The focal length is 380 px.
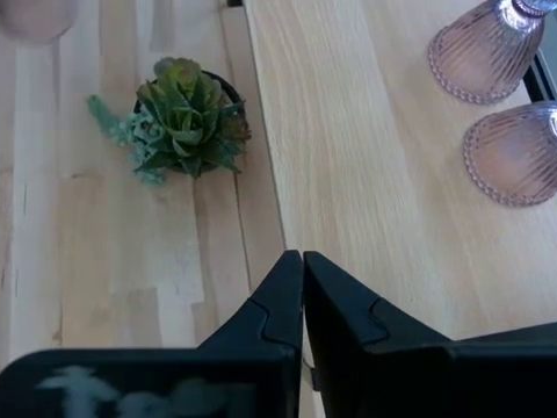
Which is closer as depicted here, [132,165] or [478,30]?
[478,30]

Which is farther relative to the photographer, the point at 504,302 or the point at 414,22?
the point at 414,22

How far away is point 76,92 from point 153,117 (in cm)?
16.3

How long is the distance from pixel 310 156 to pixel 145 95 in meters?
0.147

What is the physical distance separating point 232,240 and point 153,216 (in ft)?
0.273

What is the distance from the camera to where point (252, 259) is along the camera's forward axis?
14.73 inches

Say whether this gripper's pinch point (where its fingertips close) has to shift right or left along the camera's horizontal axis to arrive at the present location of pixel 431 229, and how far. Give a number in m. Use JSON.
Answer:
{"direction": "right", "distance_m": 0.088}

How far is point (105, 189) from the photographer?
380 mm

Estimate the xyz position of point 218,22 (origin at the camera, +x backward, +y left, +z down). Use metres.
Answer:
(-0.444, 0.071, -0.222)

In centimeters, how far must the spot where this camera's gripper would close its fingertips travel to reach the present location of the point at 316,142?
15.5

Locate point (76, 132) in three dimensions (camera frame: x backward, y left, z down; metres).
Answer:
(-0.393, 0.215, -0.081)

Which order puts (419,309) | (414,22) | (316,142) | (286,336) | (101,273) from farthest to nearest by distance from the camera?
(101,273) → (414,22) → (316,142) → (419,309) → (286,336)

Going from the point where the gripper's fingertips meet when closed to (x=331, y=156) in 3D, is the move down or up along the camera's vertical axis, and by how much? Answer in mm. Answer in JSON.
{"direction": "up", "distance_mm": 53}

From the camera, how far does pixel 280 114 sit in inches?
10.03

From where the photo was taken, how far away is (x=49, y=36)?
421mm

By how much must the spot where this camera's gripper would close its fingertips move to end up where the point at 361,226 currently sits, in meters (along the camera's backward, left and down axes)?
(-0.127, -0.043, -0.007)

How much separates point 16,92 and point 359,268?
16.07 inches

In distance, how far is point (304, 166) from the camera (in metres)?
0.245

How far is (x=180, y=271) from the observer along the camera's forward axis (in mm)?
365

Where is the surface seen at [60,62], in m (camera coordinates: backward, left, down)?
(-0.414, 0.244, -0.164)

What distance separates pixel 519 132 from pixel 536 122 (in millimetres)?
10

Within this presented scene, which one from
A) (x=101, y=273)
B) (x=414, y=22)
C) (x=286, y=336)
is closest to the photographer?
(x=286, y=336)

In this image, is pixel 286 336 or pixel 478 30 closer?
pixel 286 336

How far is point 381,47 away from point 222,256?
23.2cm

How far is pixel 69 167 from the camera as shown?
1.256ft

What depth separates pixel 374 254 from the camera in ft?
0.760

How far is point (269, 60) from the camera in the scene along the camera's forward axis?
26.5 centimetres
